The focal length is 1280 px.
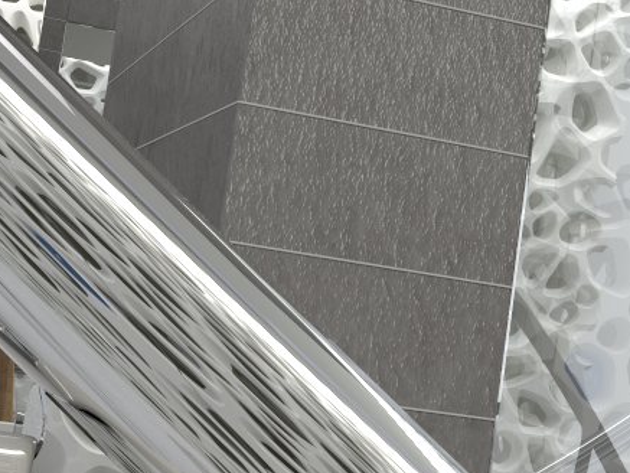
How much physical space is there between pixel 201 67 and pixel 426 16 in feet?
0.84

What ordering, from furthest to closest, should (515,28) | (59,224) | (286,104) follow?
(515,28) > (286,104) > (59,224)

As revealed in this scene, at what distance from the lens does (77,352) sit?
0.97ft

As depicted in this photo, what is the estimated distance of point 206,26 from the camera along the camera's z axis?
139 cm

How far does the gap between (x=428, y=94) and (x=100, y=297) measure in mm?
1016

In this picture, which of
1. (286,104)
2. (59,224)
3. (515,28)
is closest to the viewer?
(59,224)

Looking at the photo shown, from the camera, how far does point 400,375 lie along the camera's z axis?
126 centimetres

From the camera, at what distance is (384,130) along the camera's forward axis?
126 centimetres

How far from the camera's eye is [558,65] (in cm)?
133

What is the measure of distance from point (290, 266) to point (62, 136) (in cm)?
93

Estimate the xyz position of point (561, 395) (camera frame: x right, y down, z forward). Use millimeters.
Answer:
(248, 161, 1323)

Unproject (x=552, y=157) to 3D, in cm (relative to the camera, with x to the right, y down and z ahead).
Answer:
(24, -8, 133)

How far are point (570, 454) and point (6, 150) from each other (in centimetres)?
111

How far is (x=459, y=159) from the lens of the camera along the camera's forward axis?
1292 millimetres

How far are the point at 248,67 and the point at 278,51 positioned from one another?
0.03 m

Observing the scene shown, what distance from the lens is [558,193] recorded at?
133 centimetres

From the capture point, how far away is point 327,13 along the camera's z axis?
4.10 feet

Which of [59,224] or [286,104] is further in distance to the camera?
[286,104]

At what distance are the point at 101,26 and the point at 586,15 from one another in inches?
96.8

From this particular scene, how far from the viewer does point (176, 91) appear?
1.48 meters

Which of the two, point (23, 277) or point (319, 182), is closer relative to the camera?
point (23, 277)

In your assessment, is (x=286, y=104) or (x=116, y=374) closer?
(x=116, y=374)

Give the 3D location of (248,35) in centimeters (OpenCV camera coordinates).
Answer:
(-6, -19, 122)
